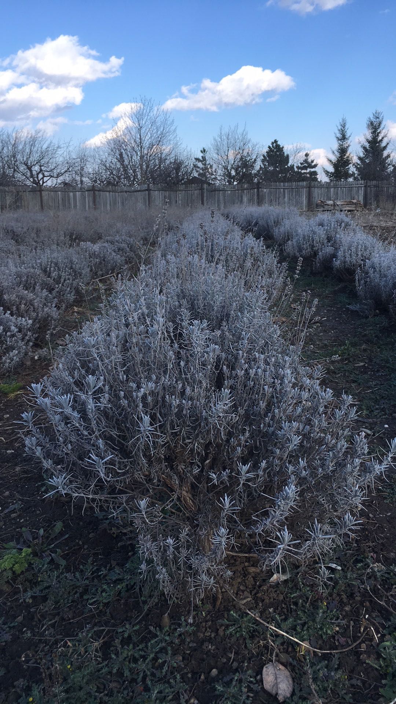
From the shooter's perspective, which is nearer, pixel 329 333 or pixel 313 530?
pixel 313 530

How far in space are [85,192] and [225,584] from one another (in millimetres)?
20908

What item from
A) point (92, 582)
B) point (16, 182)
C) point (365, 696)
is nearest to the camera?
point (365, 696)

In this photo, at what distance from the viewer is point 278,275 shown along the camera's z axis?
19.8ft

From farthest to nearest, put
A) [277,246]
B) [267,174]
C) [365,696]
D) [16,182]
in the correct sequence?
[267,174] > [16,182] > [277,246] > [365,696]

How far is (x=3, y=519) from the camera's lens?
229 cm

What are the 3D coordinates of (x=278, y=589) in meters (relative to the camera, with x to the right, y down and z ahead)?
(0.34, 0.98, 1.86)

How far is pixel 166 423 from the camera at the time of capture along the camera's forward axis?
5.94 ft

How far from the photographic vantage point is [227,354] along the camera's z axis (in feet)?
7.45

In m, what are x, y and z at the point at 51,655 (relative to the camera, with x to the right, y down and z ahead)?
(-0.53, 1.10, 1.63)

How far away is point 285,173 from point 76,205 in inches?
1017

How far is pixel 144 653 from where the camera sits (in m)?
1.62

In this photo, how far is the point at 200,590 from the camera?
69.1 inches

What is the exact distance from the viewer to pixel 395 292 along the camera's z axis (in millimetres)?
4582

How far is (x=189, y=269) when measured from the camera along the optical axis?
389 cm

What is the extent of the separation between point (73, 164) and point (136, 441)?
34334 mm

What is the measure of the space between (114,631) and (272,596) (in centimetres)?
64

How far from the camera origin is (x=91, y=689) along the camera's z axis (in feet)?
4.93

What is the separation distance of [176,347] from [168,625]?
1.12m

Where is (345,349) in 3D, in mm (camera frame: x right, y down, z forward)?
(1382, -26, 4207)

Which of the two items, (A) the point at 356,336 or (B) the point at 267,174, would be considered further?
(B) the point at 267,174

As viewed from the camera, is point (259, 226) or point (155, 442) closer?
point (155, 442)

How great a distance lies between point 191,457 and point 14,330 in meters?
2.71
